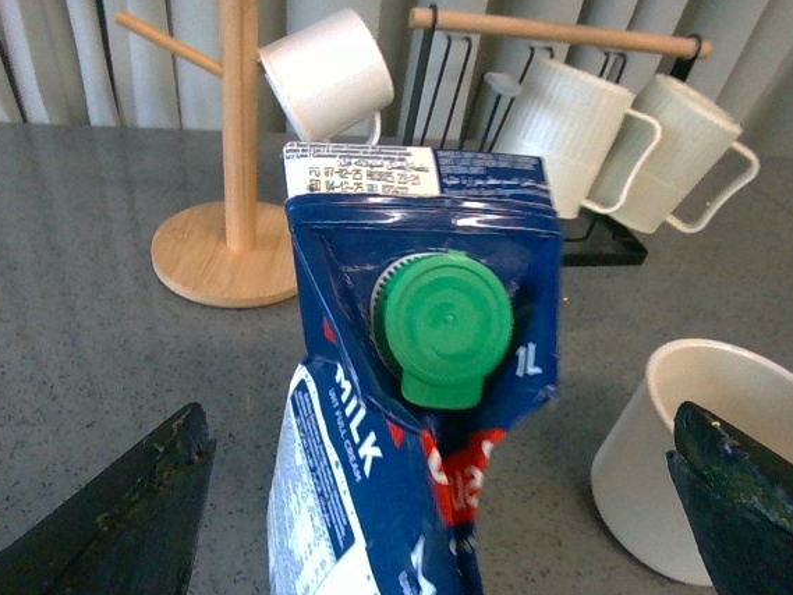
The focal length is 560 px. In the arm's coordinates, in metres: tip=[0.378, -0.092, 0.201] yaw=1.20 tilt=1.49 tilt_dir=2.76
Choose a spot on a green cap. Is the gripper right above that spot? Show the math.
Green cap: pixel (445, 323)
Spot straight below the gripper: (417, 457)
Gap right in the picture: about 0.004 m
Gap up in the picture: about 0.023 m
Picture right, in the arm's axes = (cos(yaw), sin(yaw)) = (cos(1.20), sin(1.20)) = (0.362, 0.932)
Picture up, in the arm's axes = (-sin(yaw), cos(yaw)) = (-0.932, 0.362)
Move = gap right * picture right + gap up * picture up = 0.004 * (0.362, 0.932) + 0.023 * (-0.932, 0.362) = (-0.020, 0.012) m
Target = tip + move = (0.378, -0.092) + (-0.020, 0.012) = (0.358, -0.080) m
Distance to move = sqrt((-0.020)^2 + 0.012^2) = 0.023 m
Lined up (within 0.02 m)? 0.023 >= 0.02, so no
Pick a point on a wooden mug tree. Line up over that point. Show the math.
Wooden mug tree: pixel (222, 254)
Spot straight below the gripper: (417, 457)
Gap right in the picture: about -0.103 m
Gap up in the picture: about 0.278 m
Picture right, in the arm's axes = (cos(yaw), sin(yaw)) = (cos(1.20), sin(1.20)) = (0.362, 0.932)
Picture up, in the arm's axes = (-sin(yaw), cos(yaw)) = (-0.932, 0.362)
Move = gap right * picture right + gap up * picture up = -0.103 * (0.362, 0.932) + 0.278 * (-0.932, 0.362) = (-0.296, 0.005) m
Target = tip + move = (0.378, -0.092) + (-0.296, 0.005) = (0.082, -0.087) m
Distance to move = sqrt((-0.296)^2 + 0.005^2) = 0.296 m
Lined up before the move (within 0.02 m)? 0.296 >= 0.02, so no
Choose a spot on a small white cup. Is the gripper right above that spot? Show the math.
Small white cup: pixel (328, 70)
Spot straight below the gripper: (417, 457)
Gap right in the picture: about -0.039 m
Gap up in the picture: about 0.278 m
Picture right, in the arm's axes = (cos(yaw), sin(yaw)) = (cos(1.20), sin(1.20)) = (0.362, 0.932)
Picture up, in the arm's axes = (-sin(yaw), cos(yaw)) = (-0.932, 0.362)
Move = gap right * picture right + gap up * picture up = -0.039 * (0.362, 0.932) + 0.278 * (-0.932, 0.362) = (-0.273, 0.064) m
Target = tip + move = (0.378, -0.092) + (-0.273, 0.064) = (0.105, -0.028) m
Distance to move = sqrt((-0.273)^2 + 0.064^2) = 0.280 m
Lined up (within 0.02 m)? 0.280 >= 0.02, so no
